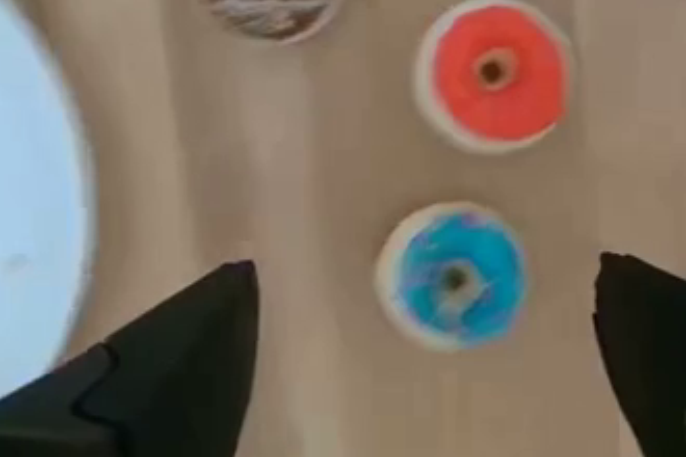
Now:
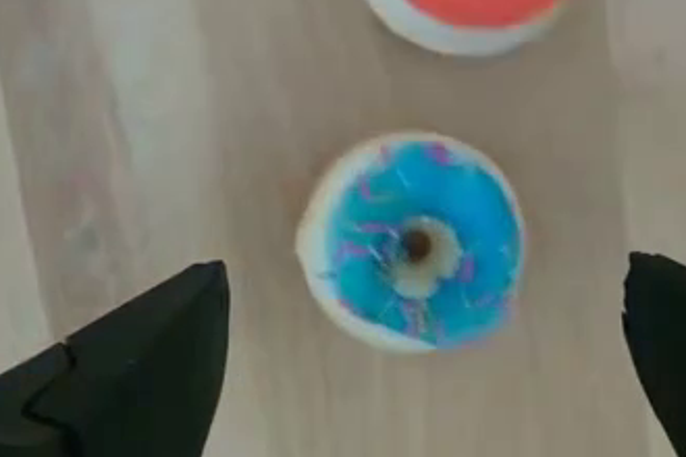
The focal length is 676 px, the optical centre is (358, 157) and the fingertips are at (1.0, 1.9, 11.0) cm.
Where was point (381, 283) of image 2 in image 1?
[430, 303]
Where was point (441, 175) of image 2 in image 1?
[473, 233]
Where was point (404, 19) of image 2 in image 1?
[450, 131]
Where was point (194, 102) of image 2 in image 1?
[308, 180]
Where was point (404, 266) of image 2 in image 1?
[446, 292]
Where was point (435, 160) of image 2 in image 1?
[469, 223]
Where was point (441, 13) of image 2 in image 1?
[475, 128]
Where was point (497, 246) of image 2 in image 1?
[509, 281]
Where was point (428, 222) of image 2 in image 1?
[463, 264]
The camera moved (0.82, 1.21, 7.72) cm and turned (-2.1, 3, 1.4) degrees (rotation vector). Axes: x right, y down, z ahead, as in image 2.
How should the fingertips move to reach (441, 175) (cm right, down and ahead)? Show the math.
In image 1: (473, 233)
Lens distortion: small
Corrected for the turn = (473, 233) rotated by (2.1, -3, -1.4) degrees = (438, 205)
Shift in y = 205 − 175 = 30 px
Pixels from centre = 205 − 157 = 48 px
Depth = (focal length × move down − pixels from centre × move ahead) / shift = (676 × 1.21 − 48 × 7.72) / 30 = (817.96 − 370.56) / 30 = 447.4 / 30 = 14.9 cm
Right of the camera = (x − centre x) × depth / focal length = (441 − 358) × 14.9 / 676 = 1.8 cm
Down from the camera = (y − centre y) × depth / focal length = (175 − 157) × 14.9 / 676 = 0.4 cm
From the fingertips = (right, down, depth) − fingertips = (1.8, 0.4, 14.9) − (1.0, 1.9, 11.0) = (0.8, -1.5, 3.9) cm
Would the fingertips close on that exact spot? no
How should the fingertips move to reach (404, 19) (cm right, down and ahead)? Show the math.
In image 1: (450, 131)
Lens distortion: small
Corrected for the turn = (450, 131) rotated by (2.1, -3, -1.4) degrees = (413, 105)
Shift in y = 105 − 19 = 86 px
Pixels from centre = 105 − 157 = -52 px
Depth = (focal length × move down − pixels from centre × move ahead) / shift = (676 × 1.21 − (-52) × 7.72) / 86 = (817.96 − (-401.44)) / 86 = 1219.4 / 86 = 14.2 cm
Right of the camera = (x − centre x) × depth / focal length = (404 − 358) × 14.2 / 676 = 1.0 cm
Down from the camera = (y − centre y) × depth / focal length = (19 − 157) × 14.2 / 676 = -2.9 cm
From the fingertips = (right, down, depth) − fingertips = (1.0, -2.9, 14.2) − (1.0, 1.9, 11.0) = (0.0, -4.8, 3.2) cm
Would the fingertips close on that exact spot? no
